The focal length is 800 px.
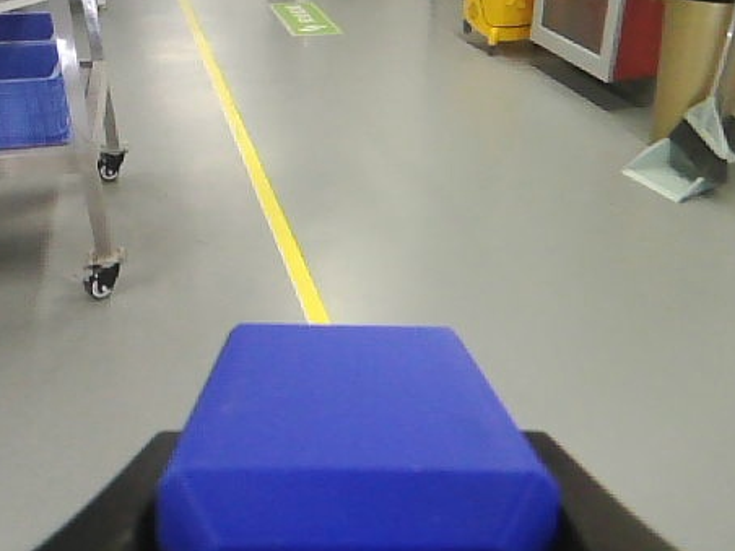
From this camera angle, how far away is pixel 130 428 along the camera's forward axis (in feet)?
5.208

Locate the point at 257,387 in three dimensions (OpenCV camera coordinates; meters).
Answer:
(-0.015, 0.016, 0.110)

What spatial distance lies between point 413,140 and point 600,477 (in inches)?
66.51

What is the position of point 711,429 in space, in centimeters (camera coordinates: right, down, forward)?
(68.5, 30.8, 161.4)

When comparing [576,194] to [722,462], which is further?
[576,194]

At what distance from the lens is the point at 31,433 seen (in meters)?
1.575

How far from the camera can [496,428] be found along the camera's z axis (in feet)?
0.348

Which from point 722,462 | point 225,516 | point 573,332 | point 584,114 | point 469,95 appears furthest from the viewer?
point 469,95

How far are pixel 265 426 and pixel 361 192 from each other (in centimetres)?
246.6

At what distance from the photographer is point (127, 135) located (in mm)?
2929

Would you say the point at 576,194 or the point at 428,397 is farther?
the point at 576,194

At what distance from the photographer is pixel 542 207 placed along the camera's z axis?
246.9 centimetres

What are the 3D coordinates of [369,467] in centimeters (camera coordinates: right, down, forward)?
(0.0, 2.2, 9.3)

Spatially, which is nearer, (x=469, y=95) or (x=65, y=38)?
(x=65, y=38)

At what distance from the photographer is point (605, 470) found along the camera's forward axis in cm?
151.3

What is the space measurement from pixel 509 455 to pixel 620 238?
7.616 ft

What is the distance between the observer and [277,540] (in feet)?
0.286

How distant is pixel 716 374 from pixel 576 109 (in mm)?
1669

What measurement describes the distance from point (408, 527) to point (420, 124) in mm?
3033

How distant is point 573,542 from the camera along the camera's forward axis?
0.090 metres

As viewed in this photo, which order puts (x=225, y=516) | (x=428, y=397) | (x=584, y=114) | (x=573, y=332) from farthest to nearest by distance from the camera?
(x=584, y=114)
(x=573, y=332)
(x=428, y=397)
(x=225, y=516)

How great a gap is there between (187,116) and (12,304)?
136.1 centimetres

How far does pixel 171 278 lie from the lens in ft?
6.810
